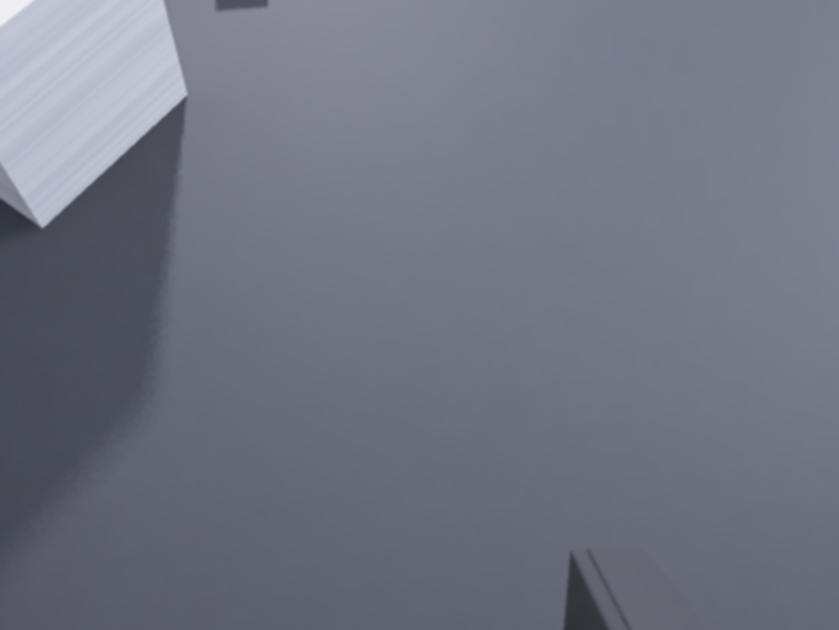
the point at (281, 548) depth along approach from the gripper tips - 48 mm
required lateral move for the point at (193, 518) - left
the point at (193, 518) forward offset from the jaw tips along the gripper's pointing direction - 52 mm
